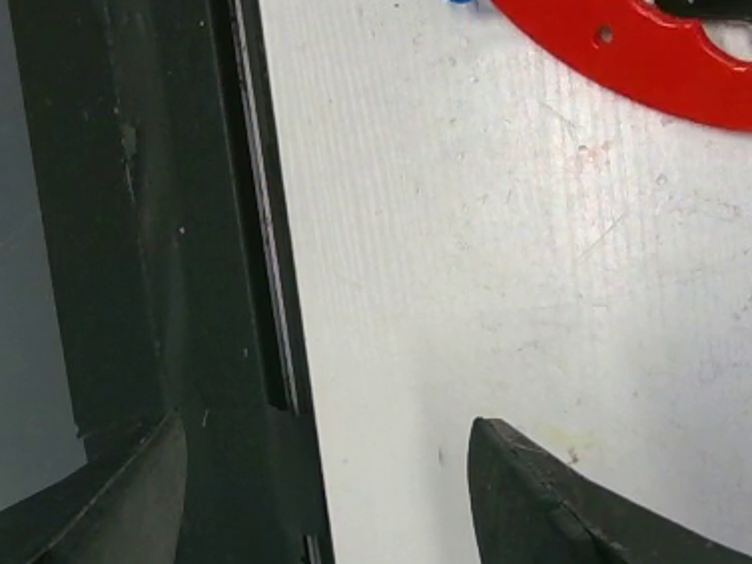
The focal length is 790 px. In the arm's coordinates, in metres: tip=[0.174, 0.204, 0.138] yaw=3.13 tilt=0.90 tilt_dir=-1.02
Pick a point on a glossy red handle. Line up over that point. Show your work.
Glossy red handle: pixel (655, 58)
Where the gripper would land: (559, 342)
Offset right in the image ~ 0.028 m
Offset up in the image ~ 0.088 m
Image right, in the arm's axes = (cos(yaw), sin(yaw)) = (cos(3.13), sin(3.13)) = (-1.000, 0.012)
Image up, in the arm's axes = (-sin(yaw), cos(yaw)) = (-0.012, -1.000)
Move = offset right * image right + offset up * image up = 0.028 * (-1.000, 0.012) + 0.088 * (-0.012, -1.000) = (-0.029, -0.088) m
Target = tip + move = (0.174, 0.204) + (-0.029, -0.088) = (0.145, 0.116) m
Length of the move = sqrt((-0.029)**2 + (-0.088)**2) = 0.093 m
Lined up to begin with (within 0.02 m)? 0.093 >= 0.02, so no
